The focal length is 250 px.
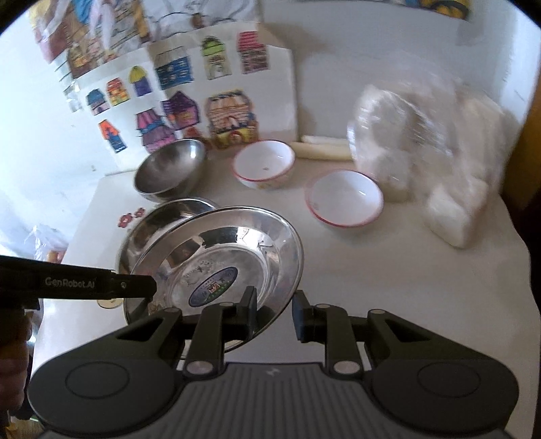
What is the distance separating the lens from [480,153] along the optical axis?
0.19m

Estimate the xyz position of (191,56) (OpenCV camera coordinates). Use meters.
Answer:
(-0.110, -0.233, 0.251)

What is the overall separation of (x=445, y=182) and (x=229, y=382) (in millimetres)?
274

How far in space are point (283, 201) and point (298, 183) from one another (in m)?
0.04

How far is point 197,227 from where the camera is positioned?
0.20m

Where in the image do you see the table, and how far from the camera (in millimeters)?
[388, 269], 271 millimeters

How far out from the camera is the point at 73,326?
29.7 cm

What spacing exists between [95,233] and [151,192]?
0.16 m

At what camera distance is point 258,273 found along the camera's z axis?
17.4 cm

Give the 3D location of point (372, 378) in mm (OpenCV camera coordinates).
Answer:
(23, 35, 50)

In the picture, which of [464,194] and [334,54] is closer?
[464,194]

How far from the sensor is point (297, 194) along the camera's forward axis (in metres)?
0.34

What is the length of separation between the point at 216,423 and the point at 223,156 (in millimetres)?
414

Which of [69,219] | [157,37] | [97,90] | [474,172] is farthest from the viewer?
[69,219]

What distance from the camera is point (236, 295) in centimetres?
16.9

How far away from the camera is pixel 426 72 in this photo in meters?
0.23

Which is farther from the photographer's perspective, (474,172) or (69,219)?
(69,219)

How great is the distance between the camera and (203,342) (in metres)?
0.07
